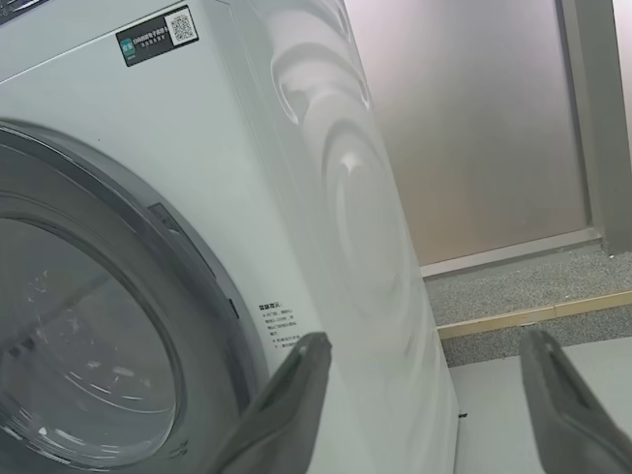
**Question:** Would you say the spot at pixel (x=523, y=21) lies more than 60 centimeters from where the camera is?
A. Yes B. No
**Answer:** A.

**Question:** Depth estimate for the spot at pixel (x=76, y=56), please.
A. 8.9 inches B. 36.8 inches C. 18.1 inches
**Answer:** C.

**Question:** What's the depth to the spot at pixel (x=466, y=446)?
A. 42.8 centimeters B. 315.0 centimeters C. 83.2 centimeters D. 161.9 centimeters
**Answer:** C.

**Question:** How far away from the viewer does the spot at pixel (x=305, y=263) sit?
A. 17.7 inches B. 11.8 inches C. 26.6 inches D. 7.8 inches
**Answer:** A.

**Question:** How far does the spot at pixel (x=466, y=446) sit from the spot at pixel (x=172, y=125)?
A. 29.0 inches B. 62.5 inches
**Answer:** A.

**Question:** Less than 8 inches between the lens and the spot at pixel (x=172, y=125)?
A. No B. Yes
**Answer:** A.

